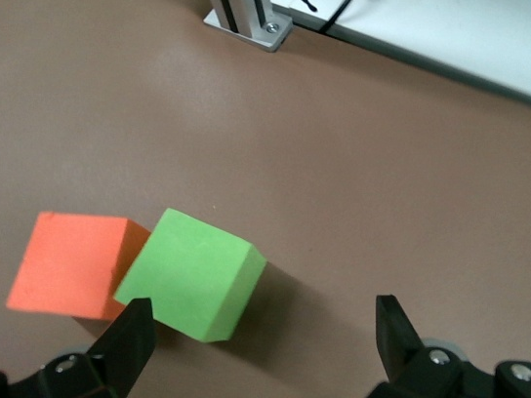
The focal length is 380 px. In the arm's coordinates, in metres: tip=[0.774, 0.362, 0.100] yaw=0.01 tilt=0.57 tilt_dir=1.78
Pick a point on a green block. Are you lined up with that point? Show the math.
Green block: pixel (197, 271)
Spot straight below the gripper: (293, 317)
Offset right in the image: about -0.048 m
Offset up in the image: about 0.021 m
Image right, in the arm's axes = (cos(yaw), sin(yaw)) = (cos(0.01), sin(0.01)) = (1.000, 0.010)
Image up, in the arm's axes = (-sin(yaw), cos(yaw)) = (-0.010, 1.000)
Move = offset right * image right + offset up * image up = -0.048 * (1.000, 0.010) + 0.021 * (-0.010, 1.000) = (-0.048, 0.021) m
Target = tip + move = (0.774, 0.362) + (-0.048, 0.021) = (0.726, 0.383) m
Distance to move = sqrt((-0.048)^2 + 0.021^2) = 0.052 m
Lined up (within 0.02 m)? 0.052 >= 0.02, so no
